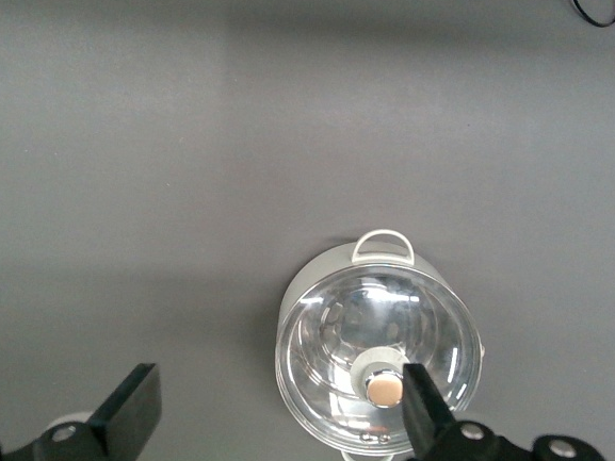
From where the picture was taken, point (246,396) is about 62.7cm away.
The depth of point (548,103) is 56.0cm.
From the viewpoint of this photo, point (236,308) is 60.4cm away.
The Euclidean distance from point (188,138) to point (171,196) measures 8.4cm.
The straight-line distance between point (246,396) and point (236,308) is 14.3cm.
